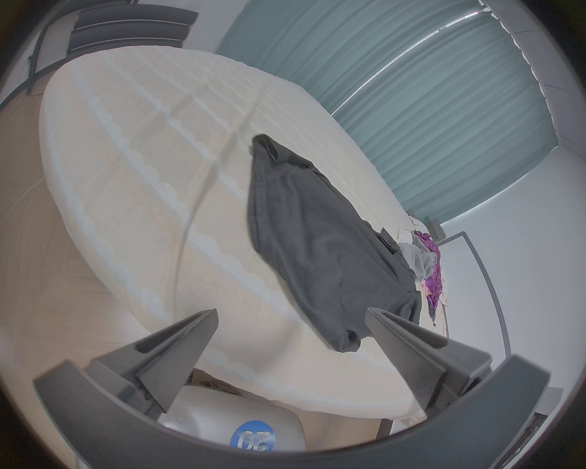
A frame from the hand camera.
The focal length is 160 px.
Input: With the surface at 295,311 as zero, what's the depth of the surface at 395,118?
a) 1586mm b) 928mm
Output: b
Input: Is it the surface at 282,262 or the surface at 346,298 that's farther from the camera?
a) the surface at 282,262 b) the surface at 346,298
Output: b
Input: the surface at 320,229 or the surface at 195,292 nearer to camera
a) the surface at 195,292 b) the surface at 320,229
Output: a
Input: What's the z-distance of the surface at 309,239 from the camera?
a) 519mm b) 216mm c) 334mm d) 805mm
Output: b
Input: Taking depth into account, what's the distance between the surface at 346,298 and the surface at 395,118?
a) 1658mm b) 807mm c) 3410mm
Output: a
